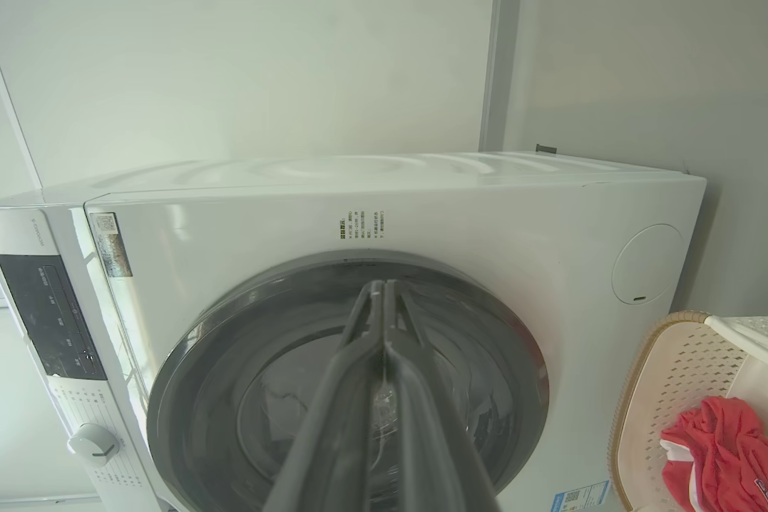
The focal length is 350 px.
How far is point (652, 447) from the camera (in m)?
0.454
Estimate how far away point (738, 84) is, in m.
0.401
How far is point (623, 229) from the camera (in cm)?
42.4
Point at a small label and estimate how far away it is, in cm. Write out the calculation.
Position in the image: (361, 224)
Edges: (338, 225), (385, 223)
Size in the image = √((385 − 338)² + (225 − 223)²) = 47 px
Actual size ≈ 4.7 cm
Depth = focal length × actual size / size in the image = 350 × 4.7 / 47 = 35.0 cm
